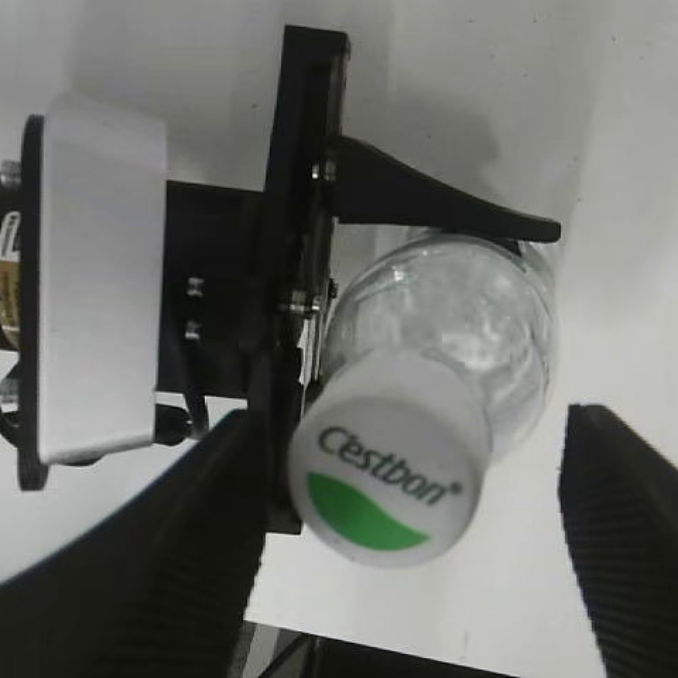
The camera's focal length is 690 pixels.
what in-plane offset gets the end effector aligned with the cap in the wrist cam view

Left: 0.4 cm, up: 0.9 cm.

how far to the bottle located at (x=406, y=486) from the fingertips

1.4 cm.

